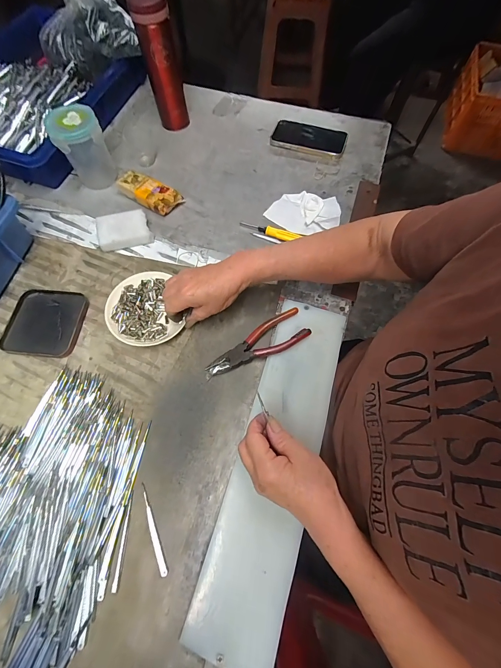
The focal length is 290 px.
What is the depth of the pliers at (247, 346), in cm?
39.6
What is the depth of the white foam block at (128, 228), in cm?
48.6
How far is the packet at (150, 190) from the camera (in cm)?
51.5
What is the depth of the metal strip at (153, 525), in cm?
32.3
